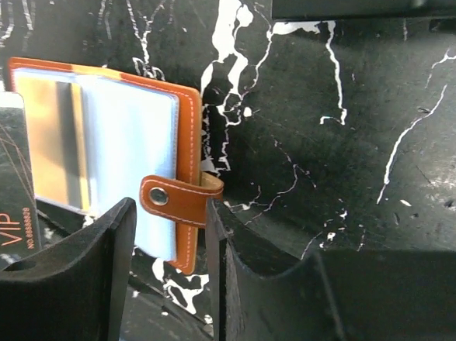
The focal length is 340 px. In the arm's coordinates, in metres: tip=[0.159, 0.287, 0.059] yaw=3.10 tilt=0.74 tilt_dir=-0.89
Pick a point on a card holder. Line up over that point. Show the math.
Card holder: at (172, 197)
Going straight down, the gripper lands at: (178, 198)
Error right in the image ~ -0.003 m
Error up in the image ~ 0.001 m
Image right, in the arm's axes = (cos(yaw), sin(yaw)) = (cos(3.10), sin(3.10)) = (-0.999, 0.042)
Image up, in the arm's axes = (-sin(yaw), cos(yaw)) = (-0.042, -0.999)
Move = error right * image right + error up * image up = -0.003 * (-0.999, 0.042) + 0.001 * (-0.042, -0.999) = (0.003, -0.001) m
Target = tip + move = (0.159, 0.287) + (0.003, -0.001) = (0.162, 0.286) m
Distance to move = sqrt(0.003**2 + (-0.001)**2) = 0.003 m
Lined up before moving (within 0.02 m)? 0.003 < 0.02, so yes
